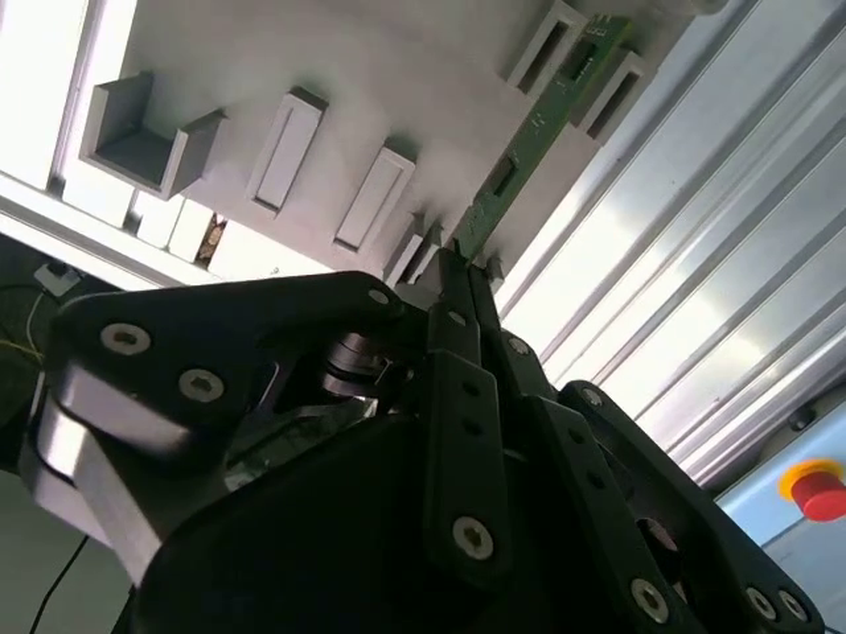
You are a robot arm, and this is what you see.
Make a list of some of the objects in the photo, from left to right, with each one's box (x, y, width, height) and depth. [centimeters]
gray plastic open box: [81, 73, 144, 126]; 22.7 cm
red emergency stop button: [779, 460, 67, 62]; 30.5 cm

